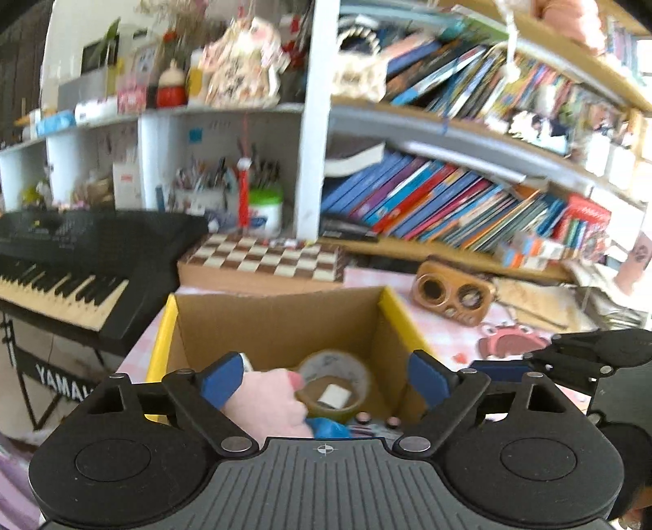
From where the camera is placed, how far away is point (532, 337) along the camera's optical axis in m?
0.470

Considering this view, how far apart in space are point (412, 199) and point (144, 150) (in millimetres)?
637

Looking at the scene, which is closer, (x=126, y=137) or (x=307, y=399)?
(x=307, y=399)

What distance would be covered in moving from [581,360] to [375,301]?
0.772 ft

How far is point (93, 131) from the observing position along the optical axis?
0.706m

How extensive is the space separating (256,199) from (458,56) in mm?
534

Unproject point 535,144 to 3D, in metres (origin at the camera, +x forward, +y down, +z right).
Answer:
(0.489, -0.291, 0.444)

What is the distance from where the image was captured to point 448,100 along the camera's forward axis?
51.1cm

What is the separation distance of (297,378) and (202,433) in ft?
0.694

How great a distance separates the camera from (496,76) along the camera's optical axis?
474mm

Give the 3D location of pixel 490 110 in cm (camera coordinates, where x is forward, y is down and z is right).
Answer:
(51.5, -37.0, 35.4)

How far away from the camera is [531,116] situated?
0.470 meters

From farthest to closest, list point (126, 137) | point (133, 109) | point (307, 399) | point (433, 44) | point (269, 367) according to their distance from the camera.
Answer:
point (126, 137)
point (133, 109)
point (433, 44)
point (269, 367)
point (307, 399)

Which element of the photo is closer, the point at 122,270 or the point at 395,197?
the point at 122,270

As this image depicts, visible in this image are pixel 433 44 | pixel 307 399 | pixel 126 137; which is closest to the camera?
pixel 307 399

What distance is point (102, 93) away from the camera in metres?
0.622

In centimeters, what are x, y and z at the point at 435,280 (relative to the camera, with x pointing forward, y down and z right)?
(48.2, -0.1, 17.8)

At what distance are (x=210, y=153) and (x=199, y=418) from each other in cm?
87.4

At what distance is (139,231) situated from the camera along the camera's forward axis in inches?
21.36

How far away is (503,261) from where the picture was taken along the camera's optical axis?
0.640m

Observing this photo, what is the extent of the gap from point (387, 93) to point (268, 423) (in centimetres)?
58.1

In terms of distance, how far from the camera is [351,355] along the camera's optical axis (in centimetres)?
34.4

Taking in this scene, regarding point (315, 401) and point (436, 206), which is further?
point (436, 206)
